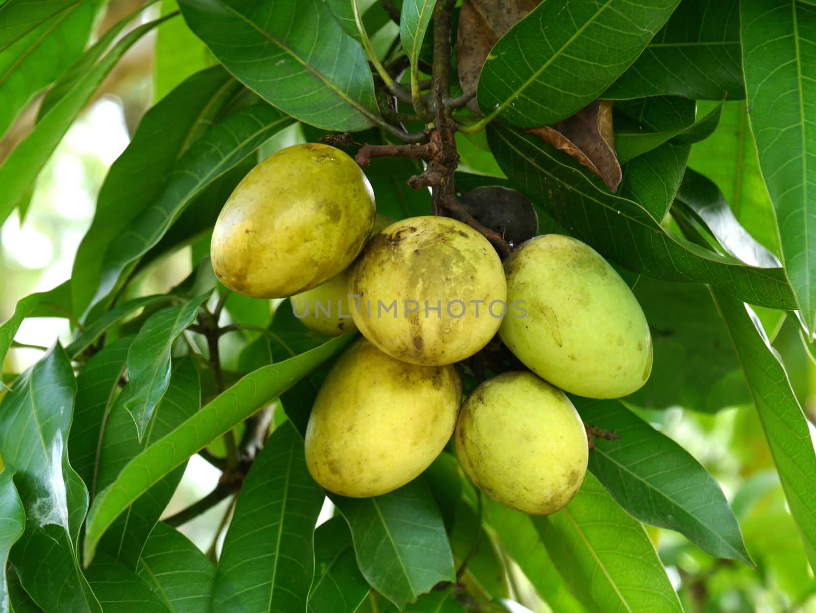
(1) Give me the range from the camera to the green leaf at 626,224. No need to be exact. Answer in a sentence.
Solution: I'd say 57 cm.
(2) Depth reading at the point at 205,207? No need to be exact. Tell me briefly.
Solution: Close to 73 cm.
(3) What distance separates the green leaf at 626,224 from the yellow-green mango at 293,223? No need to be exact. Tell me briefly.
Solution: About 17 cm.
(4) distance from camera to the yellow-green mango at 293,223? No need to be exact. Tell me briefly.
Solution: Roughly 52 cm from the viewpoint.
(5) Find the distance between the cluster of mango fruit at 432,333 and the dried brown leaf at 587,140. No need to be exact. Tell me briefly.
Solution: 14 cm
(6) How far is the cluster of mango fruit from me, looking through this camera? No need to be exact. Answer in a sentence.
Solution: Its depth is about 51 cm.
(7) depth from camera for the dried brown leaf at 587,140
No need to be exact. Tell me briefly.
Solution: 57 cm, roughly.
